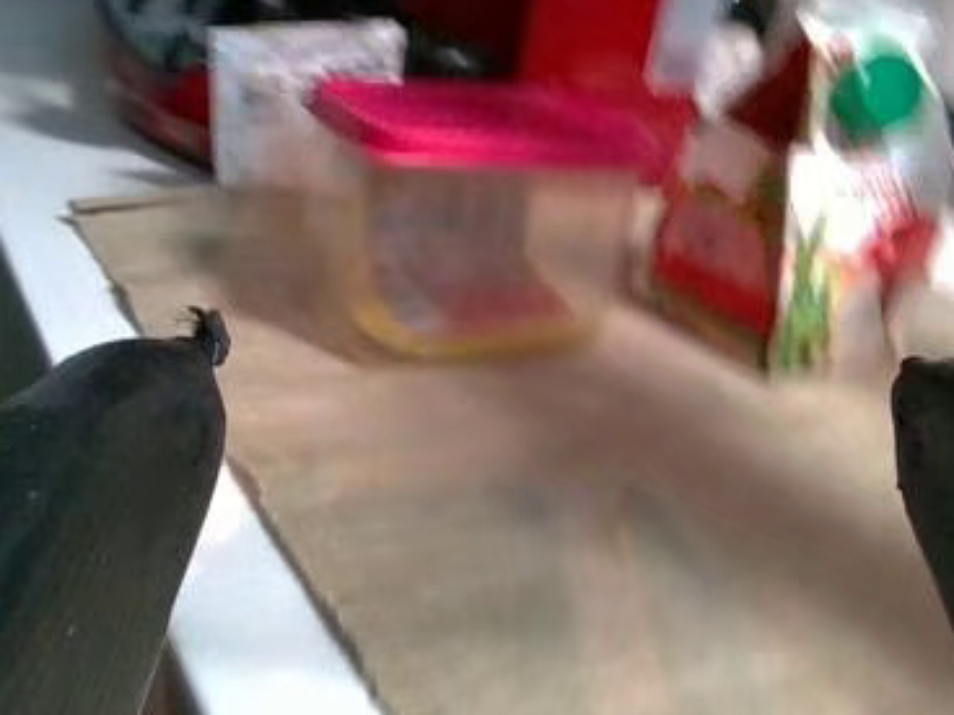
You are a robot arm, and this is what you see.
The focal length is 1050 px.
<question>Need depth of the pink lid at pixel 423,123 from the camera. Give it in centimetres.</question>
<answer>~26.3 cm</answer>
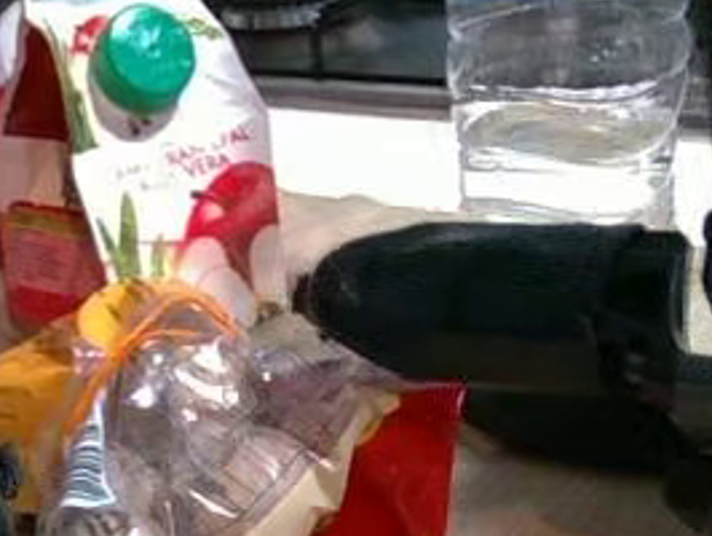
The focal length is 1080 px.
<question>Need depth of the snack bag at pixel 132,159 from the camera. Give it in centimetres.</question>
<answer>~29.7 cm</answer>
